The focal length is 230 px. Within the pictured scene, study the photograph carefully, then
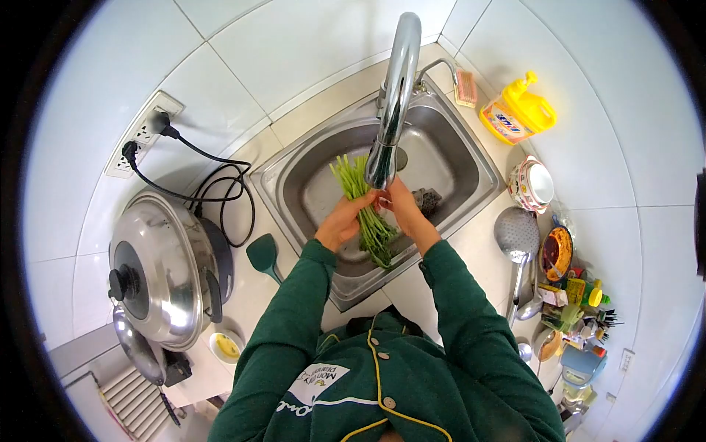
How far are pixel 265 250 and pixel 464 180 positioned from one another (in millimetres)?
595

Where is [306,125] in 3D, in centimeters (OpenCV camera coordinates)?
(-16.2, -25.3, 51.9)

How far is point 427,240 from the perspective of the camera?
37.3 cm

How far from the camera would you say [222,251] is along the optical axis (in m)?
0.490

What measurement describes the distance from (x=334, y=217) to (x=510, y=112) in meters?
0.482

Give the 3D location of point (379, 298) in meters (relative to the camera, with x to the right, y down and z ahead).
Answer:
(0.025, 0.183, 0.545)

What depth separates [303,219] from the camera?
67.4 centimetres

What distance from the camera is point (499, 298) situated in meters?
0.579

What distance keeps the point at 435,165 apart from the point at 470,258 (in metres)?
0.326

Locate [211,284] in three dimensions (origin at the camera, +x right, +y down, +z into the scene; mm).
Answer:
(-266, 99, 304)

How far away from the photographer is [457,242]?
1.846 ft

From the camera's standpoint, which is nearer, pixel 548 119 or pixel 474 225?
pixel 548 119

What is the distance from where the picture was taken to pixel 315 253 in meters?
0.369

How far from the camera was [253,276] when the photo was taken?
0.614 m

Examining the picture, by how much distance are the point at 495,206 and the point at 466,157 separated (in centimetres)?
16.1

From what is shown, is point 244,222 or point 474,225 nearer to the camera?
point 244,222

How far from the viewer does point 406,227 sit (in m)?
0.397

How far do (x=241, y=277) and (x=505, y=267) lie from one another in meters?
0.760

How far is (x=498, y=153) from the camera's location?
0.551m

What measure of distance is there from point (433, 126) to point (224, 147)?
22.86 inches
